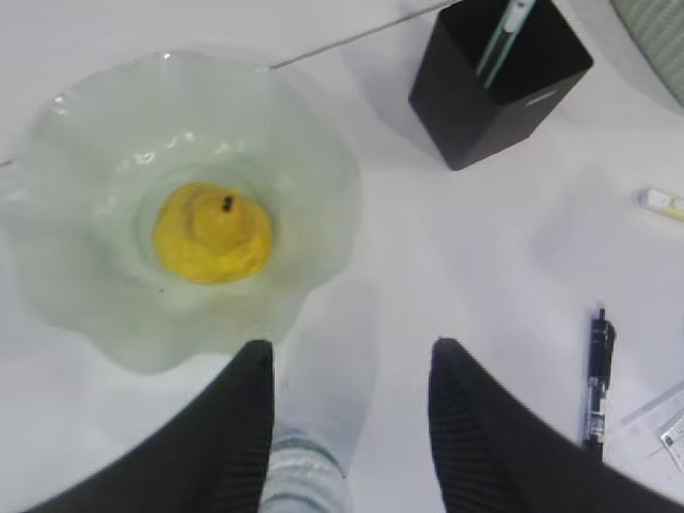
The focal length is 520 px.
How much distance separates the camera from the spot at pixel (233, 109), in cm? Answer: about 38.4 cm
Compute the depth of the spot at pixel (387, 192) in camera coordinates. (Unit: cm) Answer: about 40.4 cm
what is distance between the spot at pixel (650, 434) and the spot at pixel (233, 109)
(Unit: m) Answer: about 0.375 m
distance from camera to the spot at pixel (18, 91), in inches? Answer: about 15.8 in
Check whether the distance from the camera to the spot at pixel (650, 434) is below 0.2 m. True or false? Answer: false
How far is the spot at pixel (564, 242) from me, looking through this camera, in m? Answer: about 0.405 m
